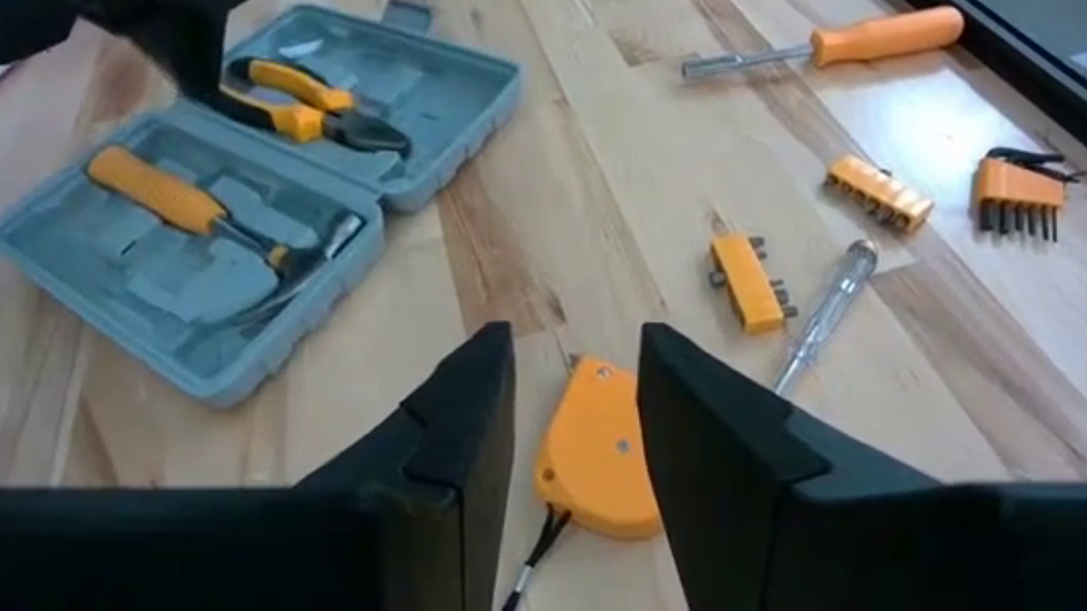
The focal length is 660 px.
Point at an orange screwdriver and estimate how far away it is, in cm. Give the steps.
Position in the image: (926, 29)
Edges: (684, 74), (962, 23)
Span in pixels = √((962 - 684)² + (74 - 23)²) = 283 px
Actual span ≈ 16.7 cm
Depth = focal length × actual span / span in pixels = 660 × 16.7 / 283 = 38.9 cm
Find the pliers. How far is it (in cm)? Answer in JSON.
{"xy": [313, 119], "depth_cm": 38.5}
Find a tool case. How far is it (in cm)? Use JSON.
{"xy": [156, 281], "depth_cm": 33.0}
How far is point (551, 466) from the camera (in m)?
0.243
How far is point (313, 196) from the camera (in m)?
0.347
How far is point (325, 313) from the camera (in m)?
0.316
